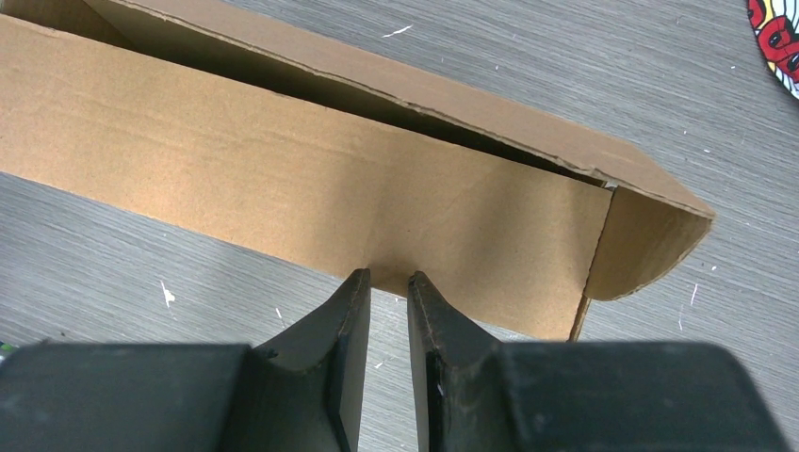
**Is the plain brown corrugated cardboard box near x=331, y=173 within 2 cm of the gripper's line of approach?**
no

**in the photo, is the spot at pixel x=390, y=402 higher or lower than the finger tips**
Lower.

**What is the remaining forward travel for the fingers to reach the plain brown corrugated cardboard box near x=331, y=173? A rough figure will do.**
3 cm forward.

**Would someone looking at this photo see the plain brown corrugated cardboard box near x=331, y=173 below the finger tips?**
No.

